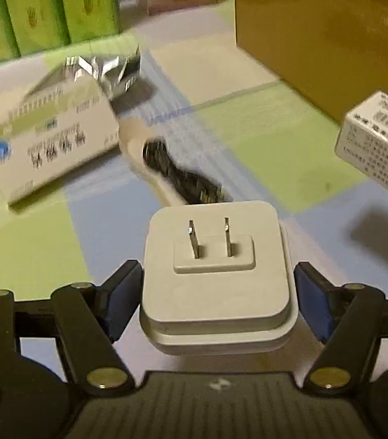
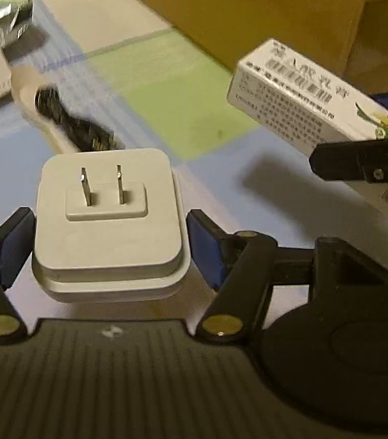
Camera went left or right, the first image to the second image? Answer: right
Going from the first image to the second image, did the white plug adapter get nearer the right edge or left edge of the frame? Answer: left edge
